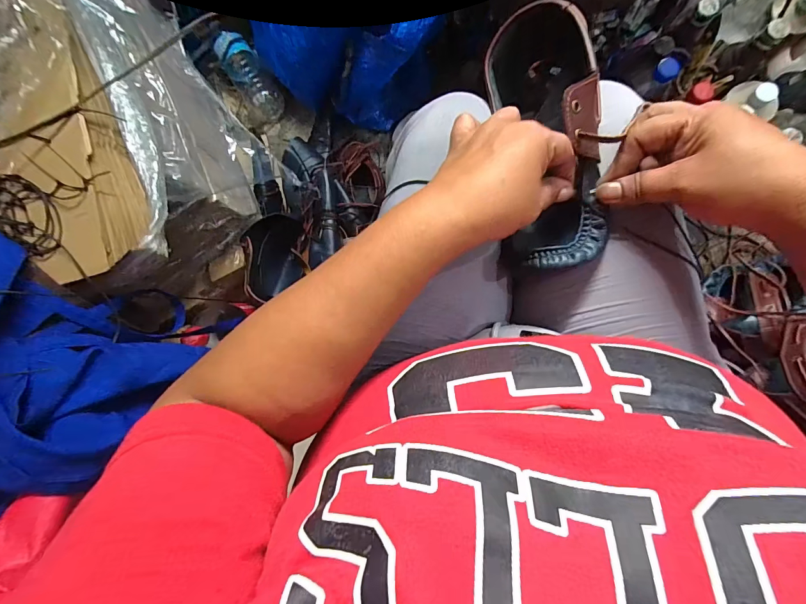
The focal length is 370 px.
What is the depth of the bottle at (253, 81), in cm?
80.7
